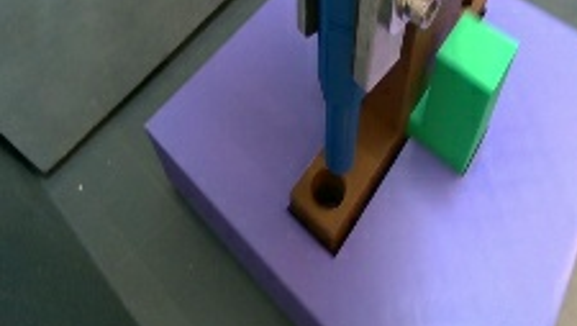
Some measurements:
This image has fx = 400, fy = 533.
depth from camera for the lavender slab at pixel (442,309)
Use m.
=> 0.195 m
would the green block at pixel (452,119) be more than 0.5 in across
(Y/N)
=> Y
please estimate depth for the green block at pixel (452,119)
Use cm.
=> 21.1 cm
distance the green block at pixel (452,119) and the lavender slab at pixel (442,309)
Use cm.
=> 7.2 cm
